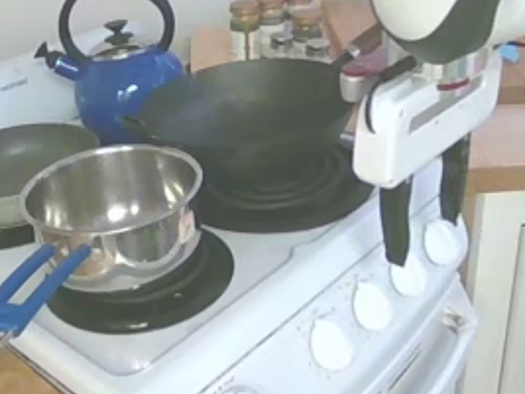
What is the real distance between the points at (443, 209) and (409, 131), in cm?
16.6
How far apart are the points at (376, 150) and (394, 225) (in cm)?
10.3
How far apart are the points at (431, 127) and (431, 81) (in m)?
0.04
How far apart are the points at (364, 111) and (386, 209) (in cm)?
12.0
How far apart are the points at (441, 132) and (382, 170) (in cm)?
8.8
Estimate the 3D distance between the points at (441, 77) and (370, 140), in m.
0.08
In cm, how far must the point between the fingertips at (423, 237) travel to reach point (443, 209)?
4.2
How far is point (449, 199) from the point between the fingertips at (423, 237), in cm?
4.7
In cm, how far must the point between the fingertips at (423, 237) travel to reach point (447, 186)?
5.5
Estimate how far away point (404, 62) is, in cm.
63.6
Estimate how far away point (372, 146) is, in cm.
62.3
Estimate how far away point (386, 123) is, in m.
0.61
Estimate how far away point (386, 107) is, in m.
0.61
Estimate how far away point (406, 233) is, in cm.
68.2
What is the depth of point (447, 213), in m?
0.76
